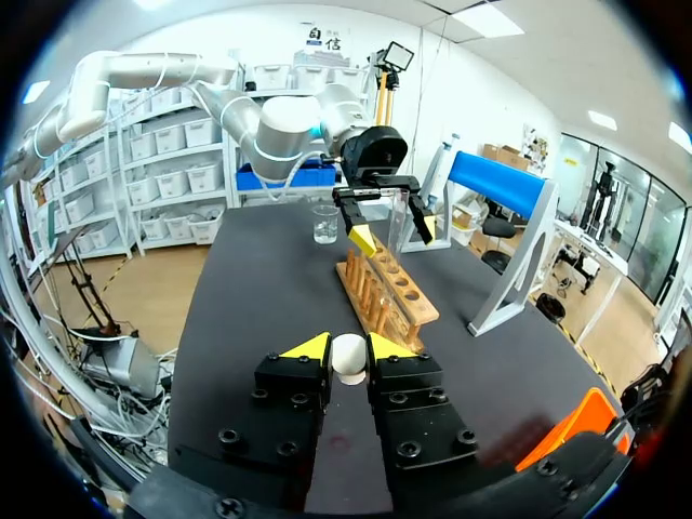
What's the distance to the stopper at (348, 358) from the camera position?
~0.094 metres.
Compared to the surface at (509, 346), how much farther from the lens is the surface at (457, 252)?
~0.280 metres.
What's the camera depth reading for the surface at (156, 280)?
~1.404 metres.
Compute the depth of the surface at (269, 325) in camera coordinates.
~0.334 metres.
